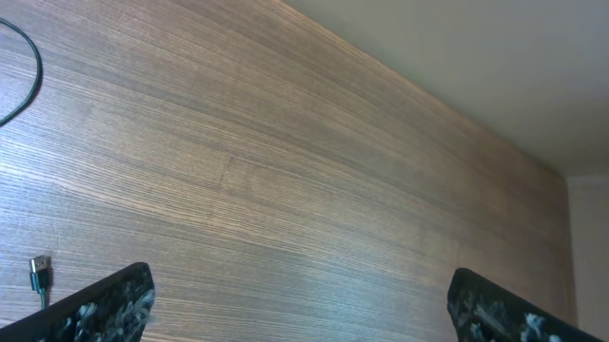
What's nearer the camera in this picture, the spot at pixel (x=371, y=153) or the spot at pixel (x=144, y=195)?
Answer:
Looking at the spot at pixel (x=371, y=153) and the spot at pixel (x=144, y=195), the camera sits closer to the spot at pixel (x=144, y=195).
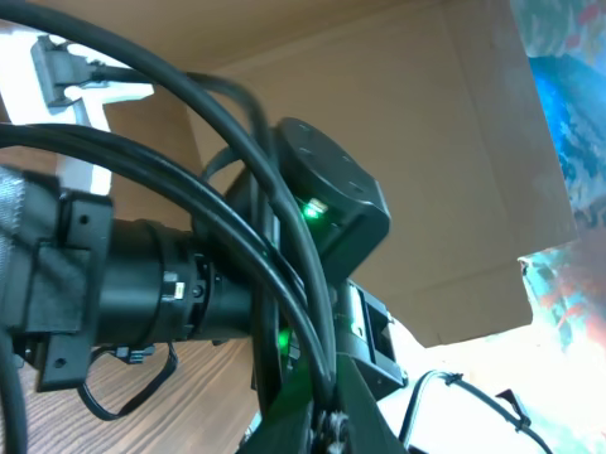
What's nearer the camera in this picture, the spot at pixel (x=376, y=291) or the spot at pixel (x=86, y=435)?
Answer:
Looking at the spot at pixel (x=376, y=291) and the spot at pixel (x=86, y=435), the camera sits closer to the spot at pixel (x=86, y=435).
